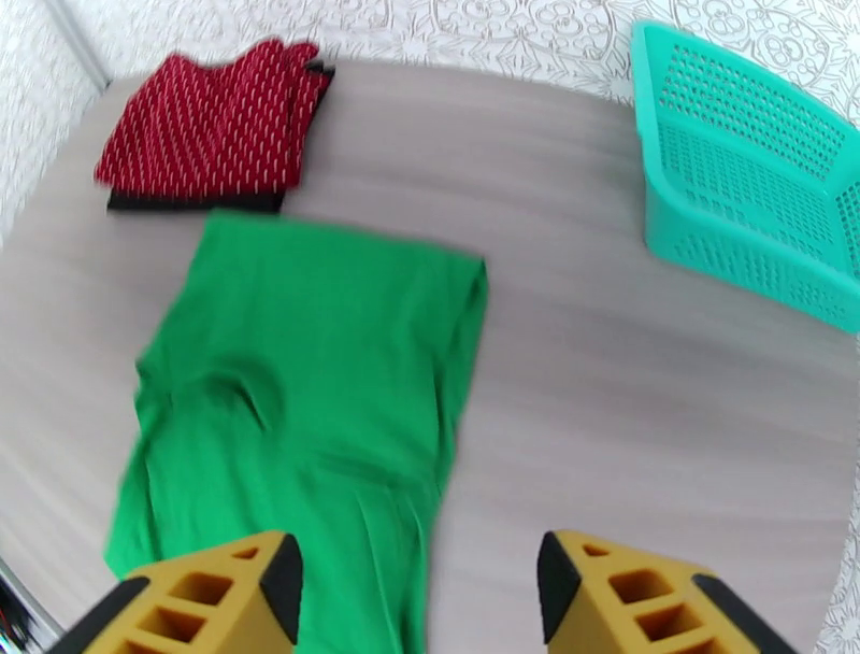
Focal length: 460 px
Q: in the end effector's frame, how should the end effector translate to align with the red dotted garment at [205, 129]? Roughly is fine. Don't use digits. Two hundred eighteen millimetres left; ninety-one millimetres up
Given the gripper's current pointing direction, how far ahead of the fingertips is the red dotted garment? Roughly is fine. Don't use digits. Three hundred sixty-five millimetres
